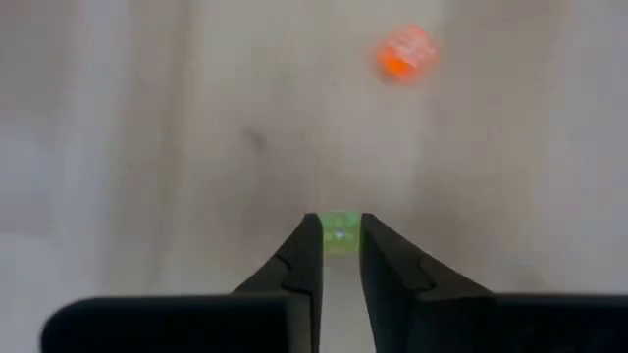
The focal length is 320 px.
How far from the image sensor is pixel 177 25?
4.95 inches

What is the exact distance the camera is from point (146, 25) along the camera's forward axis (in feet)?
0.41

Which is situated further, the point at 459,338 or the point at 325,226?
the point at 325,226

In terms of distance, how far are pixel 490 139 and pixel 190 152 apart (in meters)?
0.12

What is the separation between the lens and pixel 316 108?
0.411 ft

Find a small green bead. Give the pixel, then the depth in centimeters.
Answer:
(341, 227), 10.8 centimeters

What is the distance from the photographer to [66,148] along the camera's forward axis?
0.13 metres

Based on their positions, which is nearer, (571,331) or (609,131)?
(571,331)

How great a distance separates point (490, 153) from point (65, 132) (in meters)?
0.17

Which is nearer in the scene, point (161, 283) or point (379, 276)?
point (379, 276)

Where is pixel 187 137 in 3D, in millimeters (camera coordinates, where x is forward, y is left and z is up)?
(126, 50, 15)

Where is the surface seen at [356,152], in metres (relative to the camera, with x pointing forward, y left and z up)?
(0.125, -0.017, 0.009)

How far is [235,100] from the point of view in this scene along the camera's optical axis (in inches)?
4.96

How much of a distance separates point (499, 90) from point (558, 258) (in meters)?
0.07

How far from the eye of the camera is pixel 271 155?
0.13 m

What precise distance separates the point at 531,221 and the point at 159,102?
0.15 m

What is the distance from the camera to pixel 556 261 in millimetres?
124

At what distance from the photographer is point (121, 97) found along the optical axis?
127 millimetres
